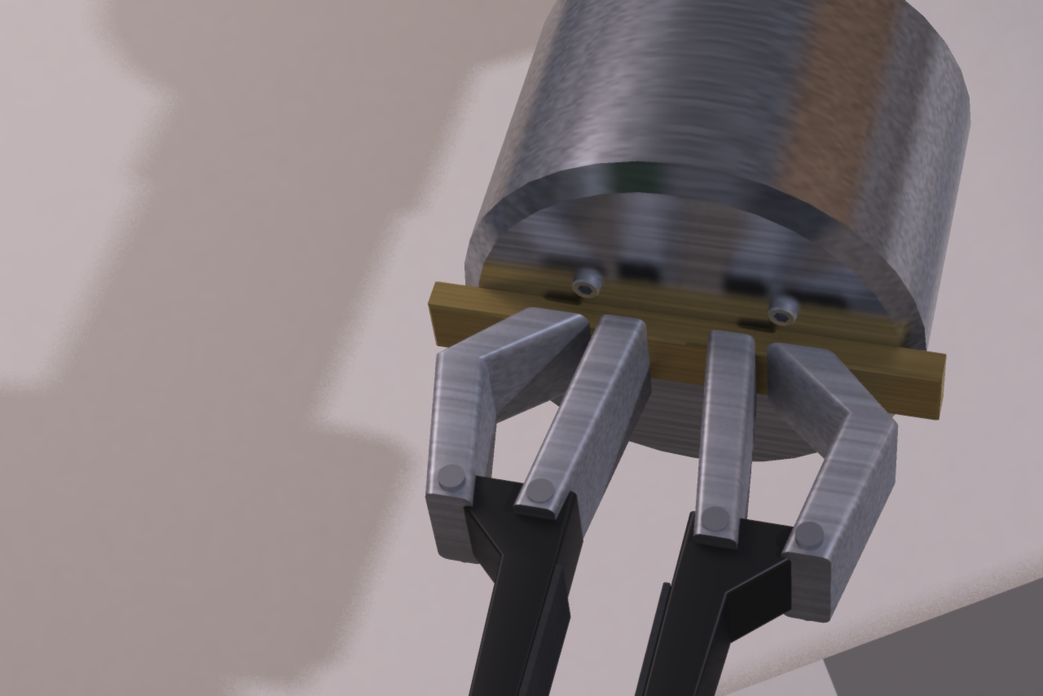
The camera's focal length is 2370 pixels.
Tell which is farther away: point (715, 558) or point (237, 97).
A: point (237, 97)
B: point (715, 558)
A
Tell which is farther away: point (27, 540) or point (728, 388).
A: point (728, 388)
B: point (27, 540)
B
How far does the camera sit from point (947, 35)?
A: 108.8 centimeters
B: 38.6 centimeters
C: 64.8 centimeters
C
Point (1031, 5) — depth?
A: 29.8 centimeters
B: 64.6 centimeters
B
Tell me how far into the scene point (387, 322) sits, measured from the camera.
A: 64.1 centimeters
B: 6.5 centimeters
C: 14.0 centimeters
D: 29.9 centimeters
A
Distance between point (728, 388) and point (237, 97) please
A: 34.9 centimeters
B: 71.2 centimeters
A
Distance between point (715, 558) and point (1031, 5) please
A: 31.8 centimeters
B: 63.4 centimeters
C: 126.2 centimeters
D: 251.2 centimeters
A
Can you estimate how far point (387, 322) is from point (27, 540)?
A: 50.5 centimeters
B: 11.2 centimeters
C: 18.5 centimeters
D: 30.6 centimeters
B
